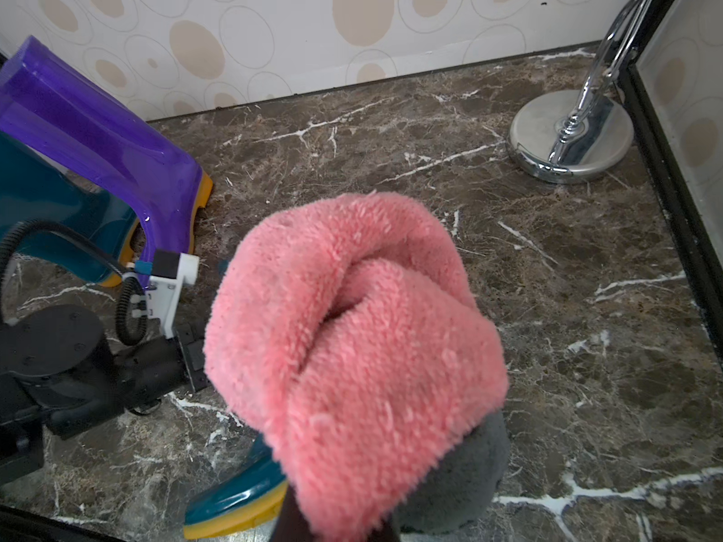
[INFO] farther item, the surface at (150, 469) vs the surface at (354, 352): The surface at (150, 469)
[INFO] the surface at (26, 165) or the surface at (537, 498) farther away: The surface at (26, 165)
[INFO] farther from camera (the surface at (594, 334) vs the surface at (397, 169)): The surface at (397, 169)
[INFO] the surface at (26, 165) to the surface at (354, 352) dist: 58 centimetres
[INFO] straight-line distance the surface at (397, 169) to the surface at (594, 334): 32 centimetres
